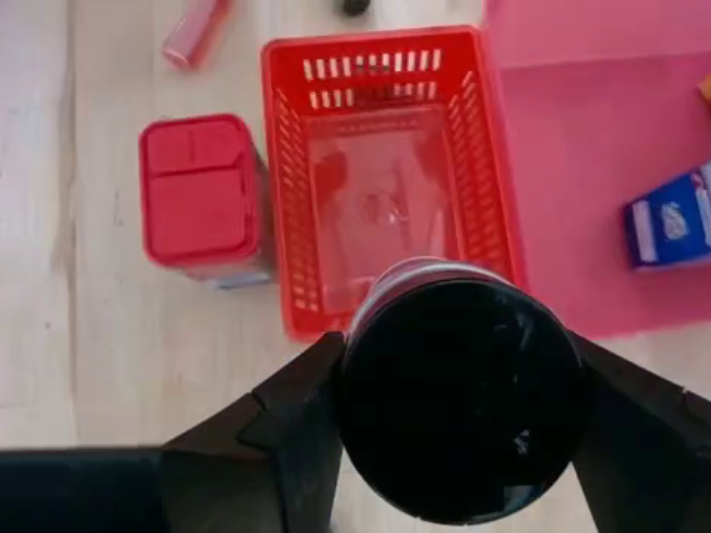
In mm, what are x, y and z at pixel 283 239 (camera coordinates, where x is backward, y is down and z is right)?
(-232, -13, -34)

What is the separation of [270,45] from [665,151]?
0.249 m

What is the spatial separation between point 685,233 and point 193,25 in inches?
11.90

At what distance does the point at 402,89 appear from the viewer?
283 mm

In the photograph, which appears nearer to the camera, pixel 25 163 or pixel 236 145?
pixel 236 145

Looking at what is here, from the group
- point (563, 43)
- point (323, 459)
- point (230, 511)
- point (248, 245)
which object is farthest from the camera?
point (563, 43)

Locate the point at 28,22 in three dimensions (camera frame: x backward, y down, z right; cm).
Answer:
(-31.9, -15.3, -20.4)

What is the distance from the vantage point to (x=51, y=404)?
279 mm

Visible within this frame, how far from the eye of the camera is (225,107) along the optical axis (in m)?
0.306

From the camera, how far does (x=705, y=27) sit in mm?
301

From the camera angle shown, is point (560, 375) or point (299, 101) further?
point (299, 101)

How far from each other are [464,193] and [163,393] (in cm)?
20.7

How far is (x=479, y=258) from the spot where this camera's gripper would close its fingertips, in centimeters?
16.5

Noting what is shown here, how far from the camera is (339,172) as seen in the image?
0.963 ft

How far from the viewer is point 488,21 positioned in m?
0.309

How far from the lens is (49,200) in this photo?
11.78 inches

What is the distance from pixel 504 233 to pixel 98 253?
23.1cm

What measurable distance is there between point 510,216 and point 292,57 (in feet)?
0.459

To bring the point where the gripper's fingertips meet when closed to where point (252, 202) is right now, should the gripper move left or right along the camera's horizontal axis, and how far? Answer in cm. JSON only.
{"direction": "left", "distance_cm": 6.4}

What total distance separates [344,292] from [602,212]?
0.547ft

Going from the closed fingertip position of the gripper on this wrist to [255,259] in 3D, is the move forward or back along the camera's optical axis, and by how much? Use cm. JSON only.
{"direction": "forward", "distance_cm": 11.2}

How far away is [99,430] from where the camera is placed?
275 millimetres

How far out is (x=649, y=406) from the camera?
65mm

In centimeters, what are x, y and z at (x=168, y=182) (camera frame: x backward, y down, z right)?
(-21.2, -3.6, -7.9)

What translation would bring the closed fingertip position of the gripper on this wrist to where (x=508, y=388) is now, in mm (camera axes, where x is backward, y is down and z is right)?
(23, 3, 7)

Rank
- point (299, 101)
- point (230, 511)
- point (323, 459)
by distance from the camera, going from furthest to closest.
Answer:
point (299, 101)
point (323, 459)
point (230, 511)

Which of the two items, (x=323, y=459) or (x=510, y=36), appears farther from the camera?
(x=510, y=36)
